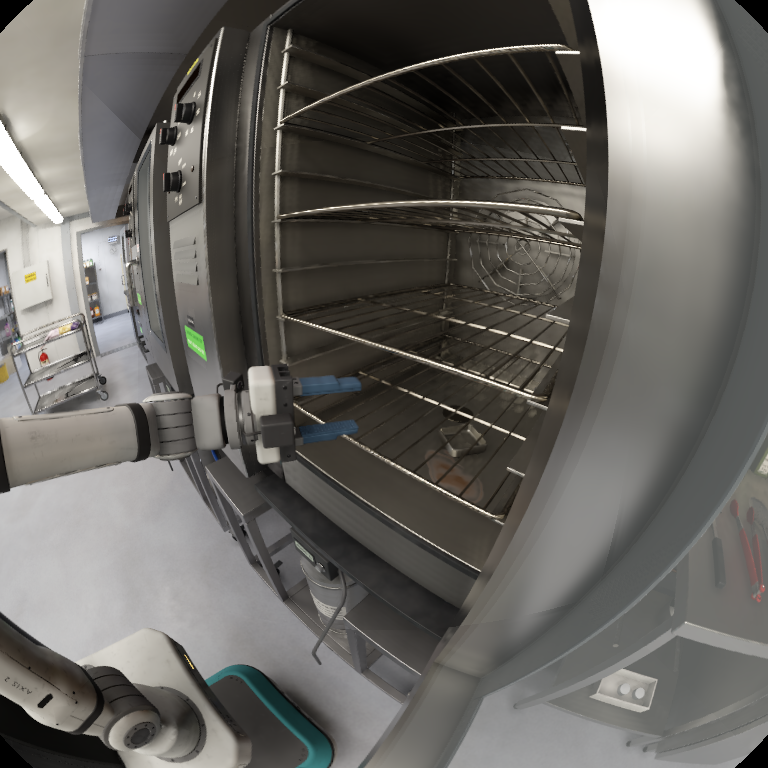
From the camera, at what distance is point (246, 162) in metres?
0.376

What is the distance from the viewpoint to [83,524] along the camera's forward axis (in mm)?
1100

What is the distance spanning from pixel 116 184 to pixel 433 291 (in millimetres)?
2869

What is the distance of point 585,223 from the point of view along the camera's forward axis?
104 millimetres

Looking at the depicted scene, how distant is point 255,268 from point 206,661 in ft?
4.441

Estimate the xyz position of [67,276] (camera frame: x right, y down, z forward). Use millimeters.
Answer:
(-4523, -1536, 2640)

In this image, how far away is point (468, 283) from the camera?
34.80 inches

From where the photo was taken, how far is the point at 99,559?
3.138 ft

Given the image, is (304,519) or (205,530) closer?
(304,519)

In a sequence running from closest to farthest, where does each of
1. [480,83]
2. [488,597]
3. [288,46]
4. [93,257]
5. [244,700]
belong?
[488,597]
[288,46]
[480,83]
[244,700]
[93,257]

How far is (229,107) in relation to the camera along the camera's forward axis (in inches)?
13.03

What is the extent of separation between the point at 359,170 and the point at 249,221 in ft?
0.834

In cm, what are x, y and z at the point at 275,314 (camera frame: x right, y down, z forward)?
(-18.2, -11.7, 49.7)

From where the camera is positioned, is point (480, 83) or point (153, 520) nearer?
point (480, 83)

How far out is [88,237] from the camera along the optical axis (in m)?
4.576

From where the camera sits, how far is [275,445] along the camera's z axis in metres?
0.323

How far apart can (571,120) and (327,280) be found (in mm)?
761

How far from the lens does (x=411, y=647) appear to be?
1.343ft

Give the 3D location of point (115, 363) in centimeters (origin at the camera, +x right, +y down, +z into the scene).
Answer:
(-367.4, -28.1, 318.1)

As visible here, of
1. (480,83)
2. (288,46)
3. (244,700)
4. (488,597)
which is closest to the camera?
(488,597)

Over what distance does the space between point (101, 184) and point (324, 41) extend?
2614 mm

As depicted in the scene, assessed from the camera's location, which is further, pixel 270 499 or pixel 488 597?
pixel 270 499

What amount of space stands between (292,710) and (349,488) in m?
0.798
